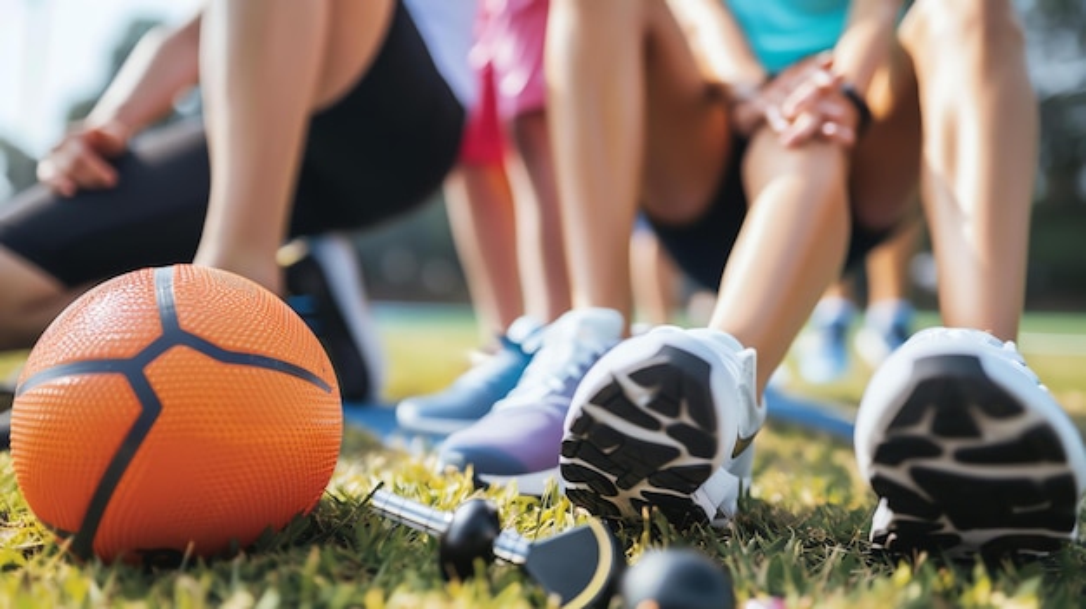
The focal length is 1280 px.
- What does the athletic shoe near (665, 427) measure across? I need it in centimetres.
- approx. 11.9 cm
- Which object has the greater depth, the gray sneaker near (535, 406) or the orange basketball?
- the gray sneaker
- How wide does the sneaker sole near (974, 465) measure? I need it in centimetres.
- approx. 9.8 cm
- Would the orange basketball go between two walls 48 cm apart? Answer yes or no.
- yes
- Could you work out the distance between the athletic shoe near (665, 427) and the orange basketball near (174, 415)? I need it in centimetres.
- approx. 27.8 cm
